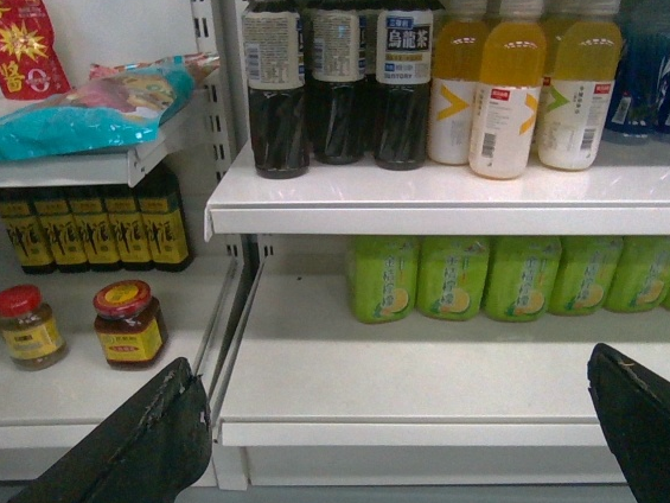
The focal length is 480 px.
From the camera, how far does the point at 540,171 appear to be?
0.573 metres

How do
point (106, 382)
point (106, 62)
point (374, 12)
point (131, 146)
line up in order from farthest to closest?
point (106, 62)
point (106, 382)
point (374, 12)
point (131, 146)

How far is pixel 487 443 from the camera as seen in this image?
0.584m

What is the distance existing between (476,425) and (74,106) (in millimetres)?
570

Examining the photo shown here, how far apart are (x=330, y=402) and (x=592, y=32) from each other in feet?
1.729

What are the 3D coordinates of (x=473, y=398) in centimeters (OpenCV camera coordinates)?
(17.9, 19.0, 61.1)

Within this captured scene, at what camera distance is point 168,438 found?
0.283 feet

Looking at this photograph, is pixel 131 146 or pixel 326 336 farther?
pixel 326 336

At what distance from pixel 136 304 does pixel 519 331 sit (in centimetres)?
54.8

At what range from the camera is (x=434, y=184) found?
54.6cm

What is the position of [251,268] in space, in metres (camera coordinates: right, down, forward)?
(-0.165, 0.033, 0.945)

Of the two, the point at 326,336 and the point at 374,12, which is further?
the point at 326,336

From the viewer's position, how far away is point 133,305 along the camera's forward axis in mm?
620

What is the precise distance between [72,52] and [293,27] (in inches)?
17.79

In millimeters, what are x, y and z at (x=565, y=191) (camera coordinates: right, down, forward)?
(253, -66, 521)

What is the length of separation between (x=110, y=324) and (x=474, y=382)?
0.484 m

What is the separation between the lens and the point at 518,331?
28.25 inches

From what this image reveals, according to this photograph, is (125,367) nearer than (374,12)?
No

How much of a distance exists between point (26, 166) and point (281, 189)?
9.86 inches

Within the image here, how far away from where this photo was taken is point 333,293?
0.821 metres

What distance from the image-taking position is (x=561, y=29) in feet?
1.761

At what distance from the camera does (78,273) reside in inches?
35.03

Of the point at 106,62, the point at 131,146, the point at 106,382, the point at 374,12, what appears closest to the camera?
the point at 131,146
